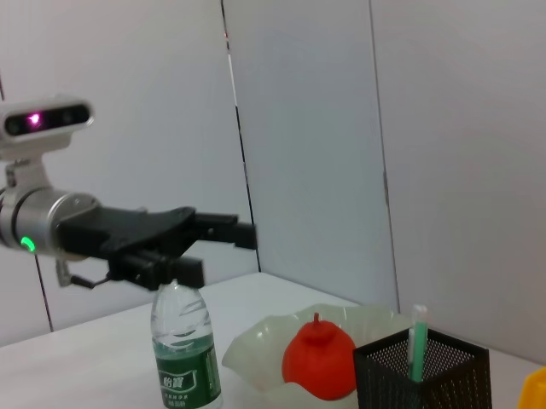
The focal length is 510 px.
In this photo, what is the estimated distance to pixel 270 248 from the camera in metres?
1.02

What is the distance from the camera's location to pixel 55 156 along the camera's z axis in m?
0.87

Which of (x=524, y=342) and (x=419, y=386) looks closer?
(x=419, y=386)

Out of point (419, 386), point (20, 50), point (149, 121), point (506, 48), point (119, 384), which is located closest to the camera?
point (419, 386)

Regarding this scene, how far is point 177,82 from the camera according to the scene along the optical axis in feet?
3.16

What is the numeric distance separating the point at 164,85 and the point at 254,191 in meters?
0.26

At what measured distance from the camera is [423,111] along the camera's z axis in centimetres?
62.3

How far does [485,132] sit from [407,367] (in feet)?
0.89

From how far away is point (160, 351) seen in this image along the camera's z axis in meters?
0.51

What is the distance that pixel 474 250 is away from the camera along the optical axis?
599 mm

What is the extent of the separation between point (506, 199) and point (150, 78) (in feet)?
2.14

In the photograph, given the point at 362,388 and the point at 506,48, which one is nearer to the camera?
the point at 362,388

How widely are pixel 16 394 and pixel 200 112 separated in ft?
1.85

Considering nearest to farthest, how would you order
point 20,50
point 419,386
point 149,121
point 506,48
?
point 419,386 < point 506,48 < point 20,50 < point 149,121

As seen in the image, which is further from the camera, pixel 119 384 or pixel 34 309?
pixel 34 309

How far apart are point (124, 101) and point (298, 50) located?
326mm

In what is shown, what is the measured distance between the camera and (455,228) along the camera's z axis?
2.022 feet

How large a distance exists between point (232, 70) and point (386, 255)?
502mm

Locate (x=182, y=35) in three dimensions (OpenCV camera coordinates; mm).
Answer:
(-178, -316, 964)

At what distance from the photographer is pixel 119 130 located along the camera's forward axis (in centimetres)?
91.8

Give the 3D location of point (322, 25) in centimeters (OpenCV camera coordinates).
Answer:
(6.4, -26.3, 75.6)

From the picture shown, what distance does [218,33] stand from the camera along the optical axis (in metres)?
1.00

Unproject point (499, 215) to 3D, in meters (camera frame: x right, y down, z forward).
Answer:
(0.238, 0.010, 0.562)
